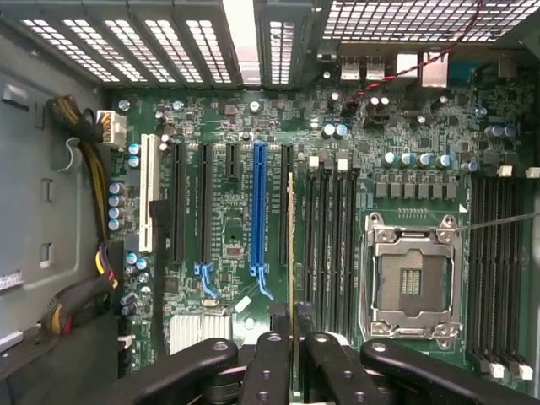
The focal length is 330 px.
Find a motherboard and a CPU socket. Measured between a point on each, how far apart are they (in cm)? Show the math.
Motherboard: pixel (385, 173), depth ≈ 25.1 cm
CPU socket: pixel (413, 261), depth ≈ 24.9 cm
Gap across the image ≈ 7.0 cm
Depth gap = 25.1 - 24.9 = 0.2 cm
Total distance = sqrt(gap across the image^2 + depth gap^2) = sqrt(7.0^2 + 0.2^2) = 7.0 cm
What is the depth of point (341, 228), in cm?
25.0
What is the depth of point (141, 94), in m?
0.255
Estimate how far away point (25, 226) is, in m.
0.182
